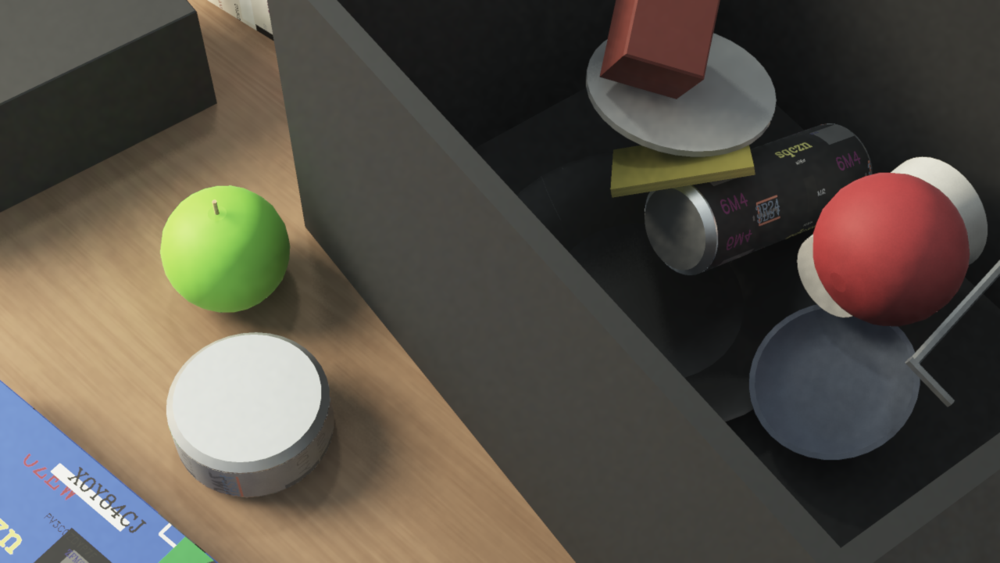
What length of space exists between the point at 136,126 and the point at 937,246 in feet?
1.594

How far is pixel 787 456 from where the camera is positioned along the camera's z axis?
0.808 m

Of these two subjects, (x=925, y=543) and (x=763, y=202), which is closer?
(x=925, y=543)

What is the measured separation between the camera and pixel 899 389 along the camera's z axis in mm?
782

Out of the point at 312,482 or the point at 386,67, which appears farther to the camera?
the point at 312,482

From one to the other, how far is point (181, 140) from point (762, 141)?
35.7 cm

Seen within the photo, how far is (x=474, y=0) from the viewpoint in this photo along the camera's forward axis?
829 mm

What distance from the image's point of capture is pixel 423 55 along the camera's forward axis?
2.742 feet

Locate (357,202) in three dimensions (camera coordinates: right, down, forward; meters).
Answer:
(-0.074, -0.041, 0.786)

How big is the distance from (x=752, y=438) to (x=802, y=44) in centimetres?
24.2

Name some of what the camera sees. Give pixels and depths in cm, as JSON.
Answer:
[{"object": "tile", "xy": [673, 169], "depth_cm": 79.3}, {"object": "can", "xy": [251, 414], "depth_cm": 78.4}]

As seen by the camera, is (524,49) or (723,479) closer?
(723,479)

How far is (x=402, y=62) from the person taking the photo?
828mm

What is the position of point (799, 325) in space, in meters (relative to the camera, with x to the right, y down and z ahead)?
(0.160, 0.024, 0.810)

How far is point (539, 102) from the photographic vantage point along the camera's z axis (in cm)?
93.8

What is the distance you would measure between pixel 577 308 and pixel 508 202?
0.185ft

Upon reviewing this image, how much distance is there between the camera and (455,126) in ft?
2.955

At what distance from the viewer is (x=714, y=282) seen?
0.867 metres
